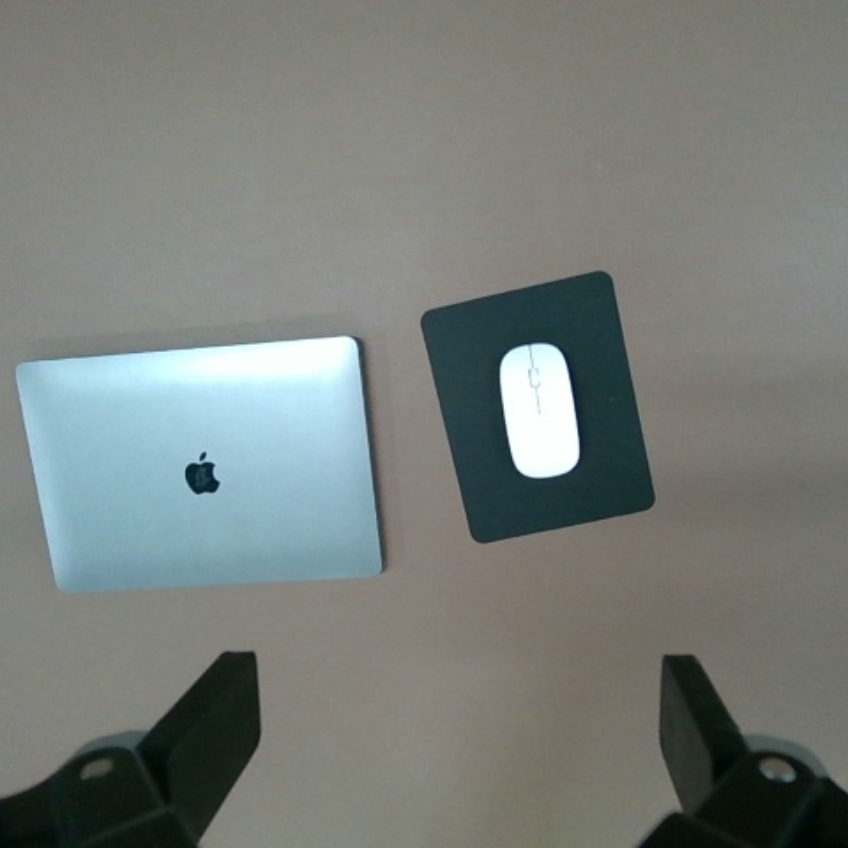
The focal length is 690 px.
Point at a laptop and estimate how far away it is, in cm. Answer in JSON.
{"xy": [207, 467], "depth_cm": 59.8}
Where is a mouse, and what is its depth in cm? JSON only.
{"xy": [537, 398], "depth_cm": 56.1}
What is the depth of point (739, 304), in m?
0.57
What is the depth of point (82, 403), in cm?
59.5
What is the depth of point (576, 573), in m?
0.61
